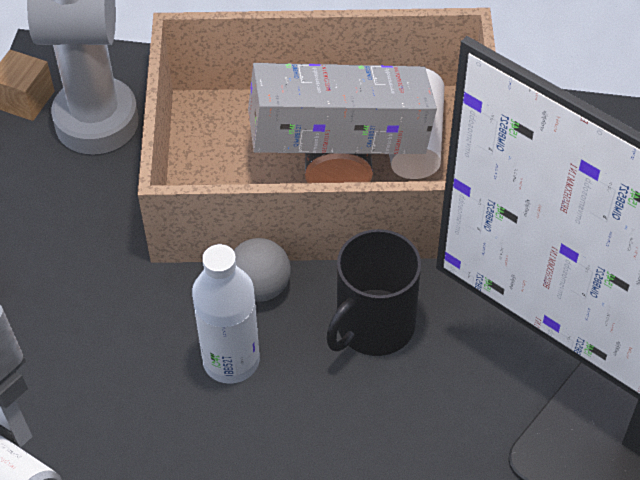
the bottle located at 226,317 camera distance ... 4.1 feet
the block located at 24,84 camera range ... 5.0 feet
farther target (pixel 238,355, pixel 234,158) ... pixel 234,158
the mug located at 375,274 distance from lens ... 4.6 feet
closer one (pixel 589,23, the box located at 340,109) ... the box located at 340,109
